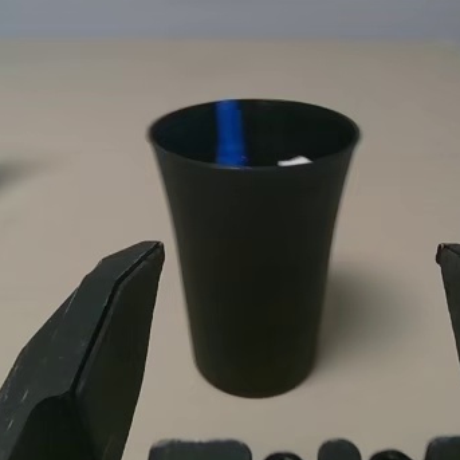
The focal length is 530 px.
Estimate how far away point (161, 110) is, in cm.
61.8
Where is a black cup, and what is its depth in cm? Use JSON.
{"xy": [255, 242], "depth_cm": 19.0}
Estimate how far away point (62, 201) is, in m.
0.410
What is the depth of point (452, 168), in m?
0.465
